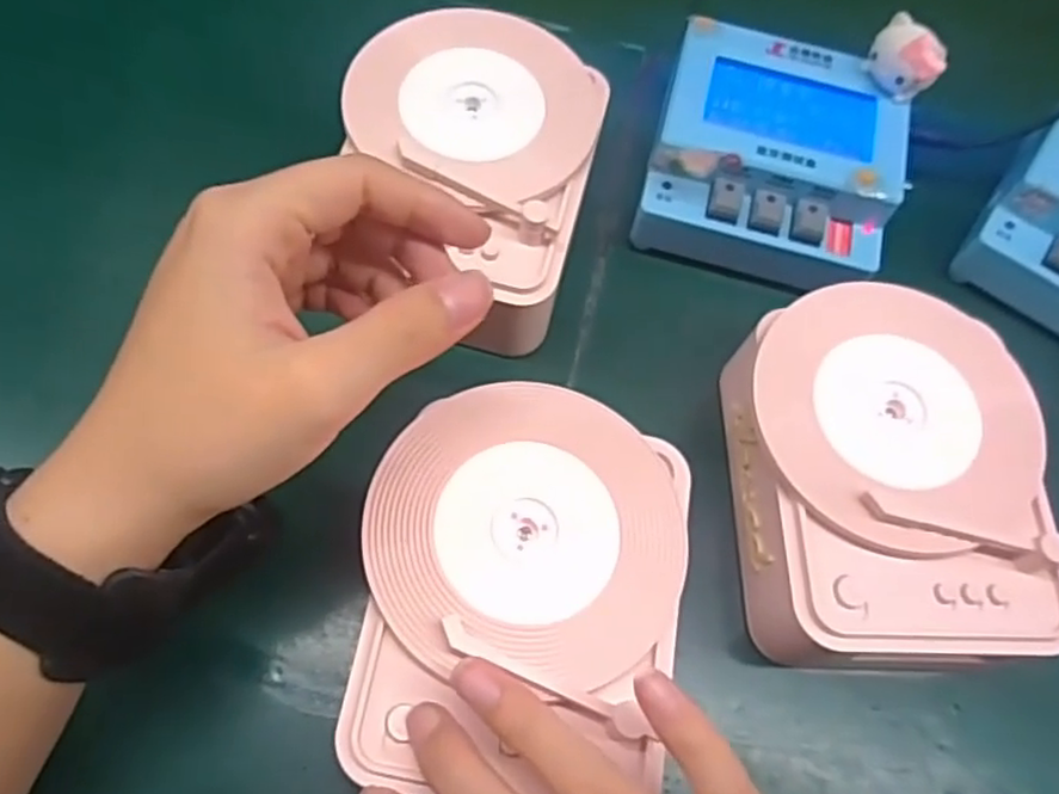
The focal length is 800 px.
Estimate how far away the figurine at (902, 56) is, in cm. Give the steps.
Edge pixels: (931, 30), (880, 88)
Physical size ≈ 3.3 cm
Size in pixels = sqrt((931 - 880)^2 + (88 - 30)^2) = 77 px
Distance from the camera = focal length * physical size / size in pixels = 800 * 3.3 / 77 = 34.3 cm
